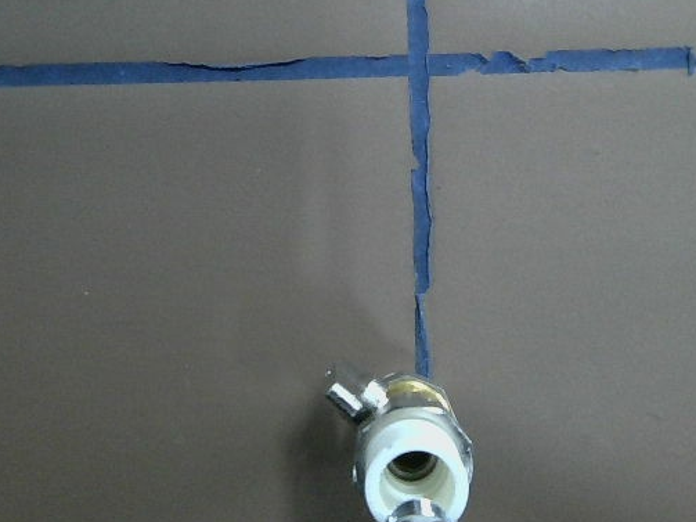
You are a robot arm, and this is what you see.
depth from camera for the surface at [669, 25]
Measure in cm. Answer in JSON.
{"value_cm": 28.7}
depth from camera for the surface at [74, 399]
Measure in cm. Answer in JSON.
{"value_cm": 30.1}
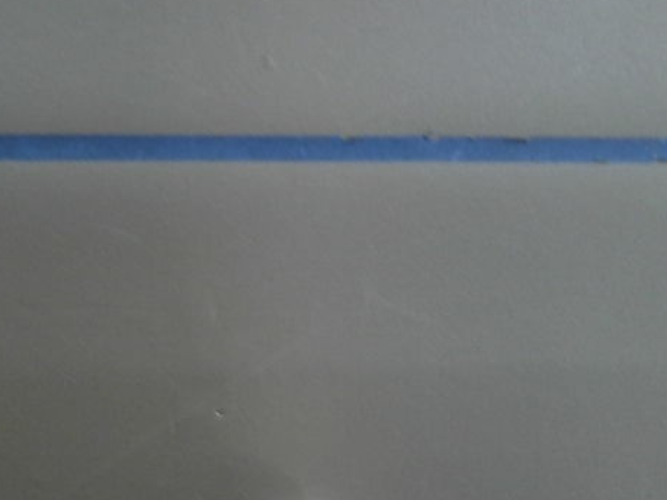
depth from camera for the surface at [564, 429]
Measure in cm. Answer in JSON.
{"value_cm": 25.4}
depth from camera for the surface at [666, 480]
Measure in cm. Answer in JSON.
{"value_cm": 25.6}
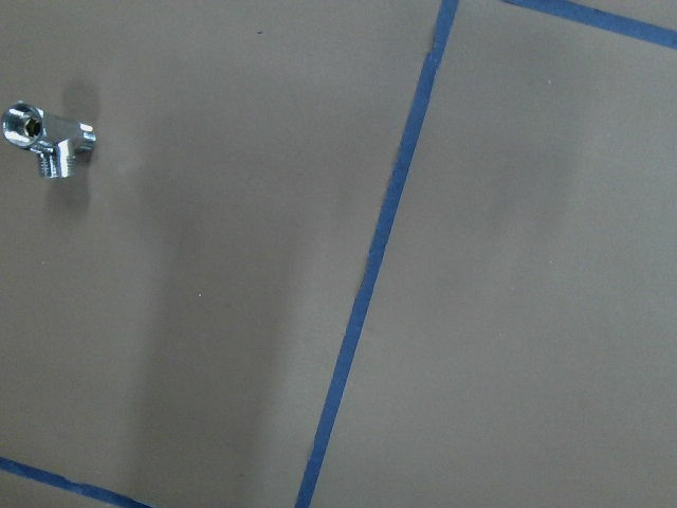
depth from camera for the surface at [168, 325]
Measure in cm. Answer in JSON.
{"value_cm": 33.9}
depth from camera for the surface at [365, 42]
Measure in cm. Answer in JSON.
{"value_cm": 31.0}
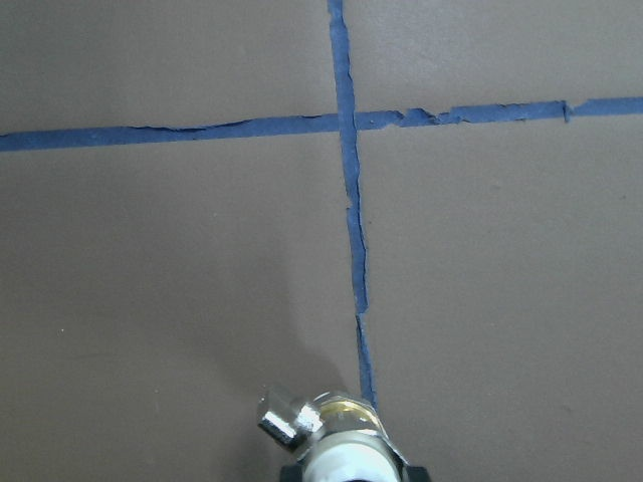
depth from camera for the surface at [444, 298]
Measure in cm. Answer in JSON.
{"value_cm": 25.4}
depth from camera for the surface at [63, 161]
Measure in cm. Answer in JSON.
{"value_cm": 24.4}
